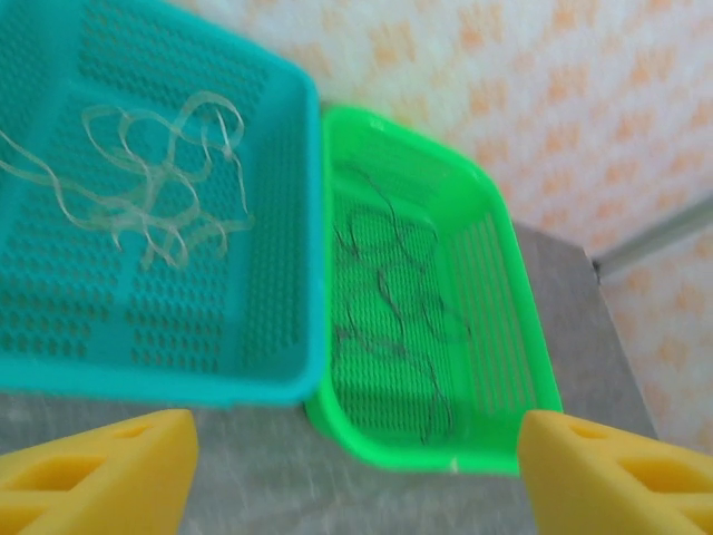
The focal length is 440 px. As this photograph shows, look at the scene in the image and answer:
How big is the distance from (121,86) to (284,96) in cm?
16.1

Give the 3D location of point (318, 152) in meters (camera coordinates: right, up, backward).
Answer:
(-0.030, 0.107, -0.401)

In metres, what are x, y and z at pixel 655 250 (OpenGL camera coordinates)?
(0.558, 0.034, -0.796)

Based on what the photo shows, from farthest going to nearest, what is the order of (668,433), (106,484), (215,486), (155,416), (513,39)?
(668,433) > (513,39) > (215,486) > (155,416) > (106,484)

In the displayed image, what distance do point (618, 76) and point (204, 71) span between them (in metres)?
0.47

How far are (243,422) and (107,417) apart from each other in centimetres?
10.0

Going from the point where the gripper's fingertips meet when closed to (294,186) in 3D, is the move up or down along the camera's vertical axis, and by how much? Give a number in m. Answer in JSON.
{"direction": "up", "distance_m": 0.109}

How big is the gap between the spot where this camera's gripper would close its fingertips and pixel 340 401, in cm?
32.6

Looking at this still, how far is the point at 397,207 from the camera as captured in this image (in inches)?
22.86

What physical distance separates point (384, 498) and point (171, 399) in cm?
23.6

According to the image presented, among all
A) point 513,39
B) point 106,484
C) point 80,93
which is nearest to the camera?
point 106,484

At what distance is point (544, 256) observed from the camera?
740 millimetres

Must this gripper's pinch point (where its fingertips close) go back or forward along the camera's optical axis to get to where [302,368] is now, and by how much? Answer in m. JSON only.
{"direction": "forward", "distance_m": 0.202}

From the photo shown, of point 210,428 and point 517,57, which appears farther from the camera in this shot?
point 517,57

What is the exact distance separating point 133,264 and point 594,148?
610mm

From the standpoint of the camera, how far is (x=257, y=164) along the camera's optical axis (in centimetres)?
47.8

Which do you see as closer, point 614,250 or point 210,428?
point 210,428

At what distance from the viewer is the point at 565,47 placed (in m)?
0.48

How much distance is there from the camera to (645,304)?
802 mm

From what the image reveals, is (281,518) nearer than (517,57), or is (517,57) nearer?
(281,518)

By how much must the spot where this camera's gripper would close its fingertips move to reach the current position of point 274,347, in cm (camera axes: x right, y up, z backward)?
(-6.0, -2.5, -24.2)

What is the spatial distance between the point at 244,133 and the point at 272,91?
0.193 ft

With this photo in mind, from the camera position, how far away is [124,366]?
32.9cm

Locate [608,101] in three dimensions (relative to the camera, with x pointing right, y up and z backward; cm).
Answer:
(32.7, 21.1, -55.0)

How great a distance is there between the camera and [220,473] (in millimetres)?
331

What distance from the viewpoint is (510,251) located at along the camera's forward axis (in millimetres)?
513

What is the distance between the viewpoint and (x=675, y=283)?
2.517 feet
